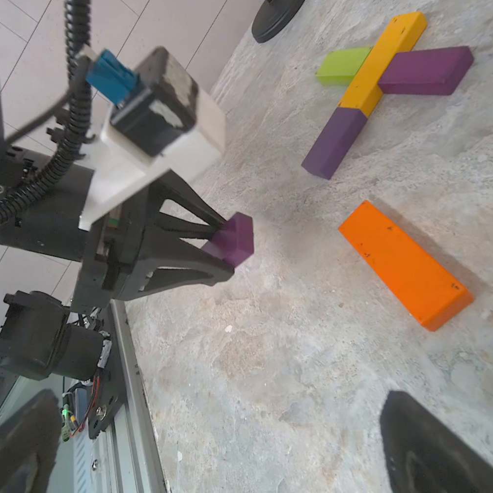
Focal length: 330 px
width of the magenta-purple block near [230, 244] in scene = 36 millimeters
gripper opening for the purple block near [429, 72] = 36 millimeters
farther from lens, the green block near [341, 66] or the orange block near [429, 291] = The green block
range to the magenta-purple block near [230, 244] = 254 millimeters
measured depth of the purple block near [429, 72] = 250 millimeters
